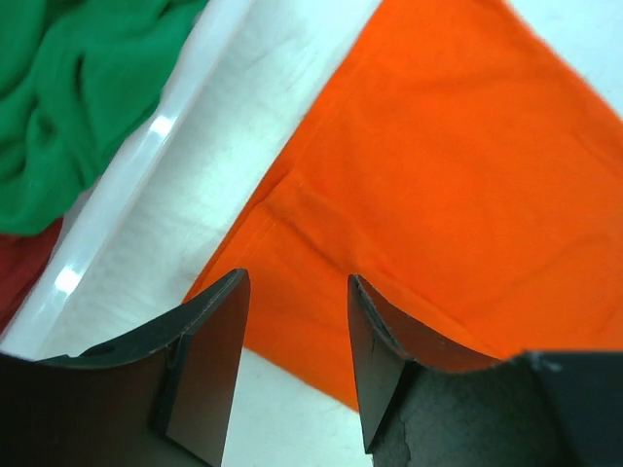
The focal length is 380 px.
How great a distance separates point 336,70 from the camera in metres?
0.263

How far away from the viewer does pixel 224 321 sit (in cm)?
11.1

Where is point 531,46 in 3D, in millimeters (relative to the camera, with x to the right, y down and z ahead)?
(178, -153, 302)

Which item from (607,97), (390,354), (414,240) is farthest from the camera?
(607,97)

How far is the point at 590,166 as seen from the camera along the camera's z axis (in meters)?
0.323

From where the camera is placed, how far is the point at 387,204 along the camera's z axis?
0.276 metres

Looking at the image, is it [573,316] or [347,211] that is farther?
[573,316]

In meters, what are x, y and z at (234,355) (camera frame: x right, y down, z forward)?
(-0.025, 0.038, 0.125)

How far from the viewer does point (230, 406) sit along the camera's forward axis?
4.79 inches

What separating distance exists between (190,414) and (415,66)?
0.268 m

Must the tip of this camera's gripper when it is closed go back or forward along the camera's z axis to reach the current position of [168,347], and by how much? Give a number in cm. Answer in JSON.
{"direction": "back", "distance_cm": 7.3}

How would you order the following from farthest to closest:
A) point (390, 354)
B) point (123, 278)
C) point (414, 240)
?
point (414, 240) > point (123, 278) > point (390, 354)

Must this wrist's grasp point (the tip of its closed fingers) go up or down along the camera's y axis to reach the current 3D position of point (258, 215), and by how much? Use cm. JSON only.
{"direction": "up", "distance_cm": 3.2}

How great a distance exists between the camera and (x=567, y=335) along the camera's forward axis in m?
0.327

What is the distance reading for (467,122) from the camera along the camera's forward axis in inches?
11.32

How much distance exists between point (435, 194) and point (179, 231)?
18.4 cm

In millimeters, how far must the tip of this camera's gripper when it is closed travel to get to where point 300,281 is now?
112

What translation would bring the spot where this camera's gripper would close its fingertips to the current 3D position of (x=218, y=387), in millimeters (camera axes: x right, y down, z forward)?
(-20, 25, -43)

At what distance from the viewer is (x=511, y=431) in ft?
0.115

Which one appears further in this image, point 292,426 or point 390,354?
point 292,426

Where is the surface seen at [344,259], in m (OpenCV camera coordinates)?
(0.024, 0.015, 0.267)

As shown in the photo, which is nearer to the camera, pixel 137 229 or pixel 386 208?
pixel 137 229

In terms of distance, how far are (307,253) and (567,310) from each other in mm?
238

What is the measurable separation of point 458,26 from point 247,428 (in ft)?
1.079

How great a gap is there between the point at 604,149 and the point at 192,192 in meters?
0.342

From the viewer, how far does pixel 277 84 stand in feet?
0.835

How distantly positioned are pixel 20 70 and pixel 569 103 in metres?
0.372
